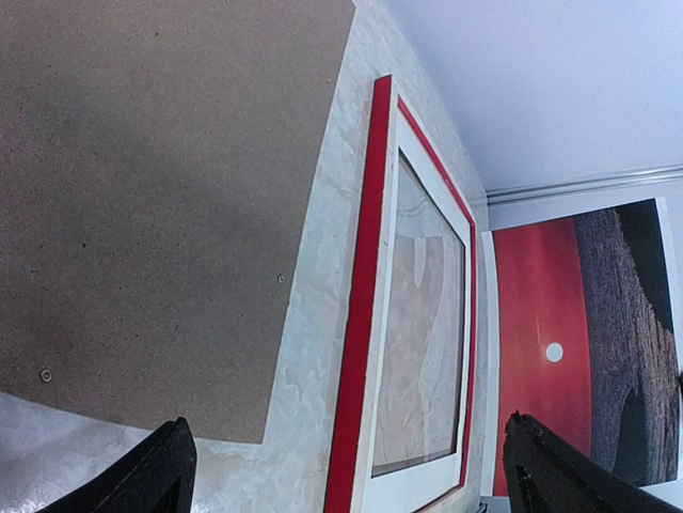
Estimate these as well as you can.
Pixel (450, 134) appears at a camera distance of 61.8 cm.
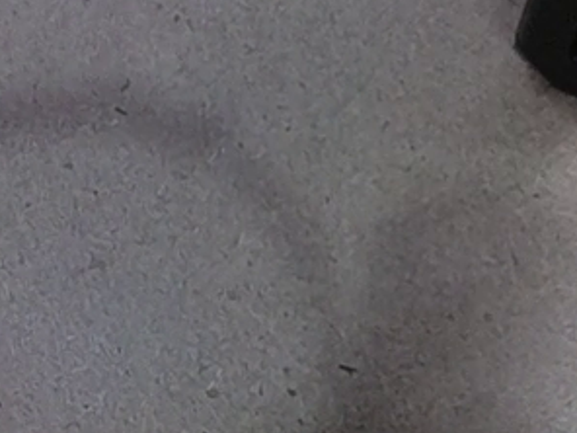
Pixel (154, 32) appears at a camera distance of 11.8 cm.
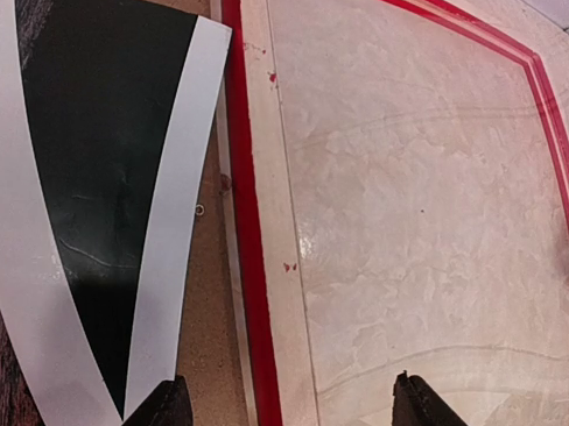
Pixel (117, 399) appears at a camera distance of 11.8 cm.
